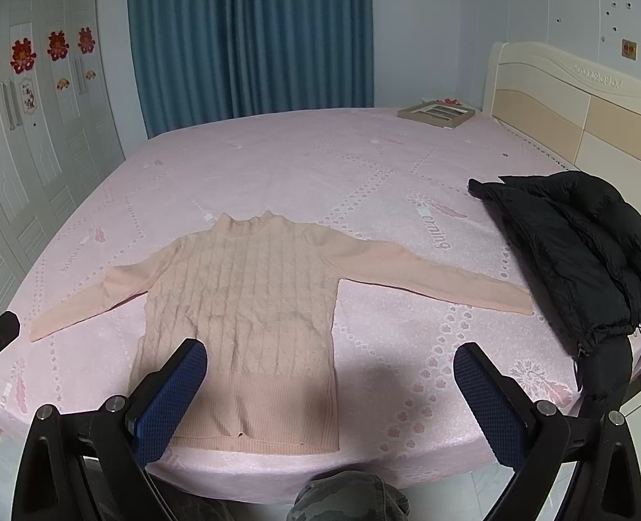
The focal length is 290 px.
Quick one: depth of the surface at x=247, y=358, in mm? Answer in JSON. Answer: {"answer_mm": 416}
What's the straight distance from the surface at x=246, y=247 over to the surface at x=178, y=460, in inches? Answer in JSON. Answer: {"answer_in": 17.3}
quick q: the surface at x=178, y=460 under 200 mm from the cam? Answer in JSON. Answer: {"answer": false}
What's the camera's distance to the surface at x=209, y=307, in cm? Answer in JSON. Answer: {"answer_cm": 49.4}
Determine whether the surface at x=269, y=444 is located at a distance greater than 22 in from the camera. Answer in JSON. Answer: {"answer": false}
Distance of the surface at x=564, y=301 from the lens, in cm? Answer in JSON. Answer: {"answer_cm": 36.3}
